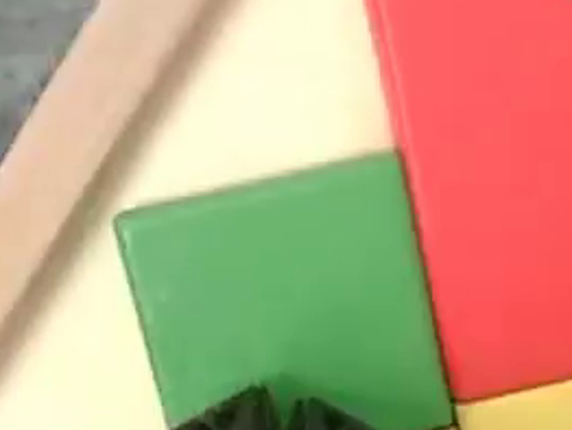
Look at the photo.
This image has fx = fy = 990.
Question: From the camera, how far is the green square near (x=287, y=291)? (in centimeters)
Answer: Roughly 12.2 cm from the viewpoint.

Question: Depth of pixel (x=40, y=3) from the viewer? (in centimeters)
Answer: The camera is 12.6 cm from pixel (x=40, y=3).

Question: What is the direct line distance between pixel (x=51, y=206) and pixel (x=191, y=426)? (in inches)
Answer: Approximately 1.3 in.

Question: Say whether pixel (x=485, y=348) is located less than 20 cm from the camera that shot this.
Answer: Yes.

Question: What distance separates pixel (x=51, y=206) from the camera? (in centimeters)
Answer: Roughly 12.1 cm from the viewpoint.

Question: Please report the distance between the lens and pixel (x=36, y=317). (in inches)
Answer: The camera is 5.0 in from pixel (x=36, y=317).

